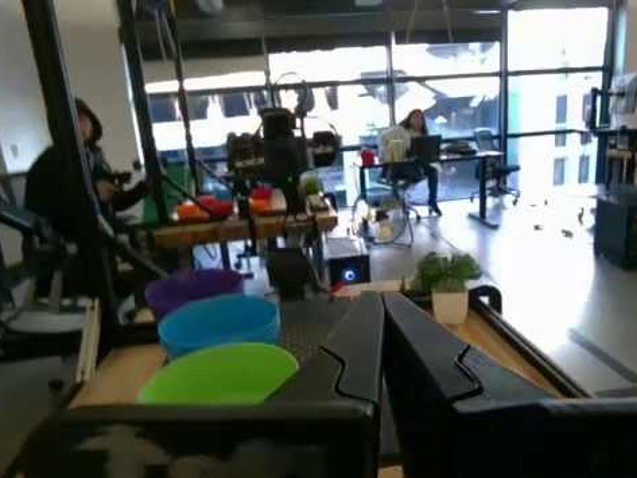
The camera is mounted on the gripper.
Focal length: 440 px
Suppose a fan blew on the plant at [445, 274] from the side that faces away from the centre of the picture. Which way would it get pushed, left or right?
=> Left.
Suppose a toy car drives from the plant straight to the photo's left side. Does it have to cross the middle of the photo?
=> Yes.
